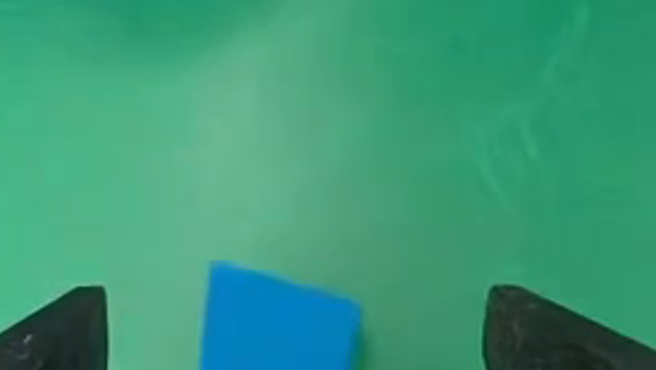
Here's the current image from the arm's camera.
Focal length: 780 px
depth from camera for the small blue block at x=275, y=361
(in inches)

6.0

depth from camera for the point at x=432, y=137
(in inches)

7.3

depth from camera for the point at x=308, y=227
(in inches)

7.0

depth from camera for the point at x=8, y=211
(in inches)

7.1

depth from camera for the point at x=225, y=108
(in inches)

7.4

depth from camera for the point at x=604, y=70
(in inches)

7.4

